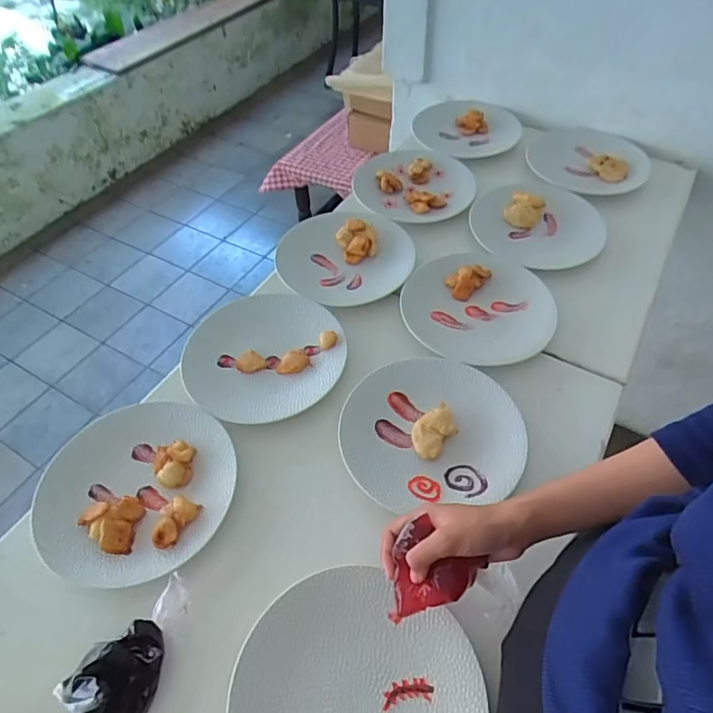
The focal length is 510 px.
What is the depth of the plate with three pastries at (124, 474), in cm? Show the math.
Edges: (33, 495), (233, 495)
True span ≈ 21.0 cm
Apparent span = 233 - 33 = 200 px
Distance = focal length × true span / apparent span = 510 × 21.0 / 200 = 53.5 cm
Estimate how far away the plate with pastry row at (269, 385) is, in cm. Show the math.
Edges: (180, 358), (347, 358)
True span ≈ 20.8 cm
Apparent span = 347 - 180 = 167 px
Distance = focal length × true span / apparent span = 510 × 20.8 / 167 = 63.5 cm
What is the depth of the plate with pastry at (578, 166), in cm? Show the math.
Edges: (527, 147), (648, 178)
True span ≈ 22.1 cm
Apparent span = √((648 - 527)² + (178 - 147)²) = 125 px
Distance = focal length × true span / apparent span = 510 × 22.1 / 125 = 90.2 cm
